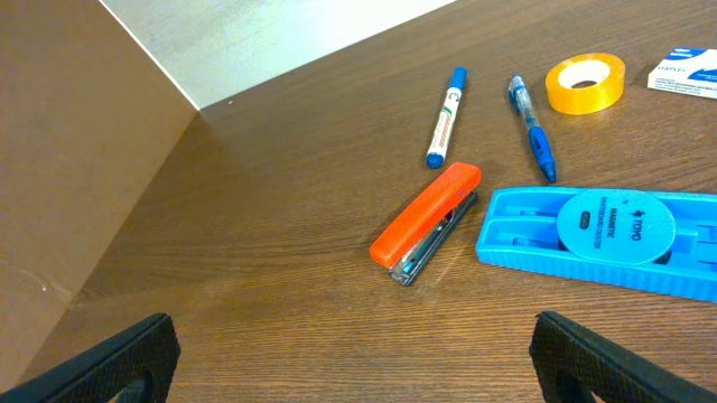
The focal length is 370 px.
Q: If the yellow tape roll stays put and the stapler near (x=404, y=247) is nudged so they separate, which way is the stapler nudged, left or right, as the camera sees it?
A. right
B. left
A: B
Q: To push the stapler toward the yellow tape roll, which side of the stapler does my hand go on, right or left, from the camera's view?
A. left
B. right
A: A
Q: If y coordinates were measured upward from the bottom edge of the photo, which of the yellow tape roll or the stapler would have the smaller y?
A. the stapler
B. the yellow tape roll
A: A
